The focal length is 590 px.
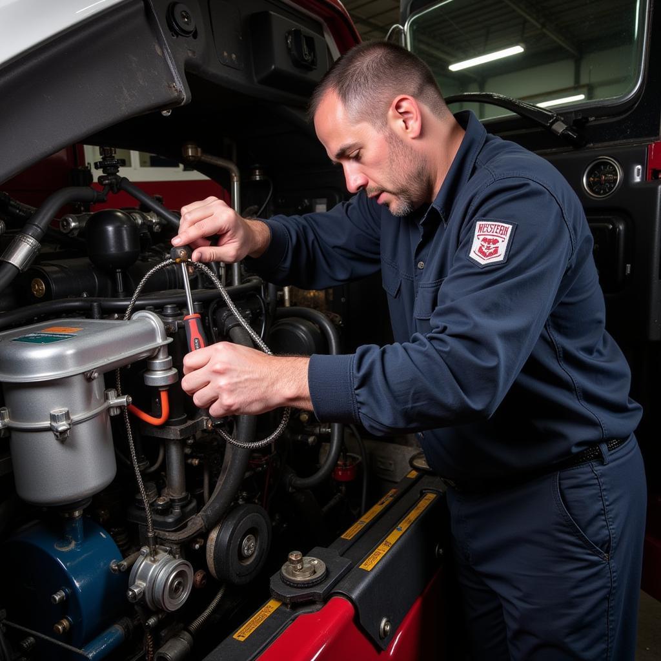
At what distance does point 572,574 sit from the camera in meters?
1.21

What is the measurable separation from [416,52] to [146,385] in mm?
1506

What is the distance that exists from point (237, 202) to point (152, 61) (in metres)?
0.71

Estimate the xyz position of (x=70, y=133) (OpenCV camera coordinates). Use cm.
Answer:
(-41, -31, 94)

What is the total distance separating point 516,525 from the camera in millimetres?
1259

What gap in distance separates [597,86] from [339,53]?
0.73m

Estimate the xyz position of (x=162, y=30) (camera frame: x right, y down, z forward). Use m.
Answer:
(-0.29, -0.52, 1.03)

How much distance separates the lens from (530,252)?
918 millimetres

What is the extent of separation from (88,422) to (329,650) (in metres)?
0.56

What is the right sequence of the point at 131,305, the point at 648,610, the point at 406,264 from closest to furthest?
the point at 131,305
the point at 406,264
the point at 648,610

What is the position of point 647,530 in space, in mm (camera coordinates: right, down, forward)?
(961, 607, 1794)

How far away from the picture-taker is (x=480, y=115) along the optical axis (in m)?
1.96

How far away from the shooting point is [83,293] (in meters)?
1.29

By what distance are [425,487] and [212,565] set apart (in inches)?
23.3

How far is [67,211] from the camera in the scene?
1.96 meters

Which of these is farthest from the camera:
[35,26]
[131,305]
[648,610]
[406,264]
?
[648,610]

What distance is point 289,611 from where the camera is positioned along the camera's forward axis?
1098 millimetres

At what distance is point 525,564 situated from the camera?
49.4 inches

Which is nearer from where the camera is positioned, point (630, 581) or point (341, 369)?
point (341, 369)

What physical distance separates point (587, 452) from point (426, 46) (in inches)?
58.0

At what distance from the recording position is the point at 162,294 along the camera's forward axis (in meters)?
1.33

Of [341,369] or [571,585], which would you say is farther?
[571,585]

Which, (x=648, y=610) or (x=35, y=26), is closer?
(x=35, y=26)
